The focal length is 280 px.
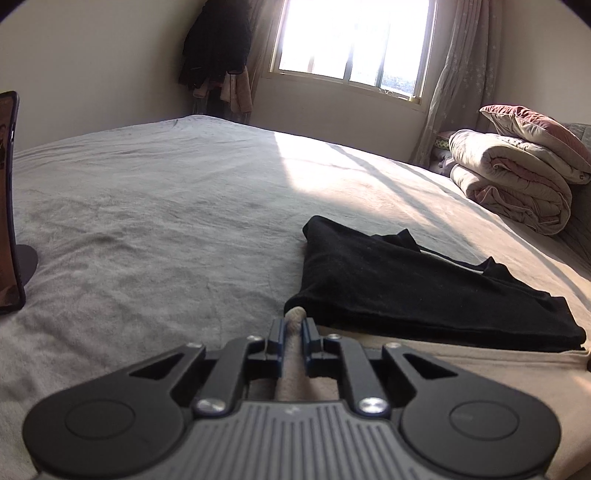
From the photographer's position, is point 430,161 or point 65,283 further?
point 430,161

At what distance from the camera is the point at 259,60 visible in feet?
6.566

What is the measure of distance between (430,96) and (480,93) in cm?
49.8

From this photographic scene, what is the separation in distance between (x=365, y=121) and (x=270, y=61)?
1.036 m

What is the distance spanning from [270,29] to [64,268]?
2.680 meters

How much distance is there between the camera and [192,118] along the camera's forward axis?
1320 mm

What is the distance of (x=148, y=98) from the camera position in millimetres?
1618

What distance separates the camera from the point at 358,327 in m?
0.170

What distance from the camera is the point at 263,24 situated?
1.800 m

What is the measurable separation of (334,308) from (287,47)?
277.8cm

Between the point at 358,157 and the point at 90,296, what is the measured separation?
1.059 m

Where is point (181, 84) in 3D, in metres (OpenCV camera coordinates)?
(-0.932, -1.493, 1.864)

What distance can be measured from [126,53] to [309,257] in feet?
6.595

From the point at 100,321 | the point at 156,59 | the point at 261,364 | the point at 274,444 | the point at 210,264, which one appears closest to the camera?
the point at 274,444

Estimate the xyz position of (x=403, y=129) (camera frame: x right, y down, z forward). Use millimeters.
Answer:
(981, -1146, 2089)

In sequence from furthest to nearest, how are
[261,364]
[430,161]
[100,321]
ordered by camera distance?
[430,161]
[100,321]
[261,364]

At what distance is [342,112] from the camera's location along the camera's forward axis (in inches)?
84.91

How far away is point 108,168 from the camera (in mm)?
418

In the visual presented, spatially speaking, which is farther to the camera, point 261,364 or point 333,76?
point 333,76

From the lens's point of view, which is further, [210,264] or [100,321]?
[210,264]

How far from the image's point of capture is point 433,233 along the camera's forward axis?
409 millimetres

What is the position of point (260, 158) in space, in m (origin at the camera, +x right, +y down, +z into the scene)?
(-0.075, -0.247, 0.644)

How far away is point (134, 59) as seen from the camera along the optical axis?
129.1 cm
